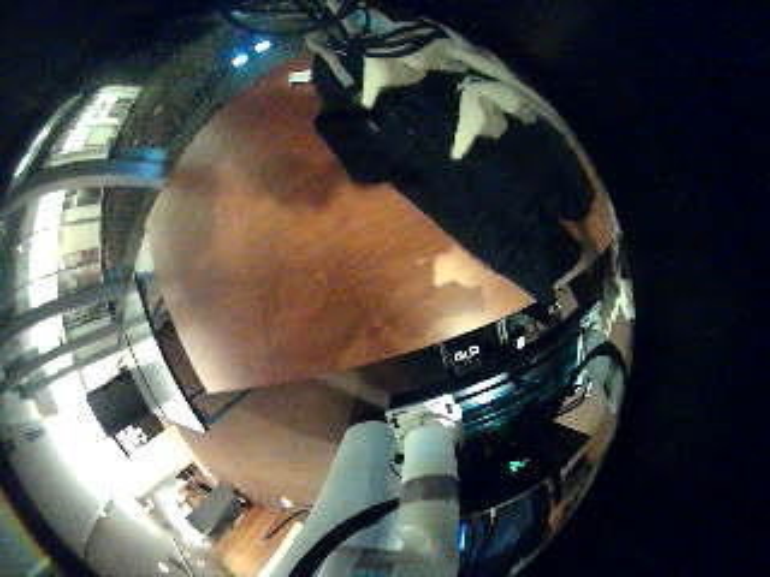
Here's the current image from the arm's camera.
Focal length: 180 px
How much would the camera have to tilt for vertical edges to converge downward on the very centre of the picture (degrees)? approximately 6 deg
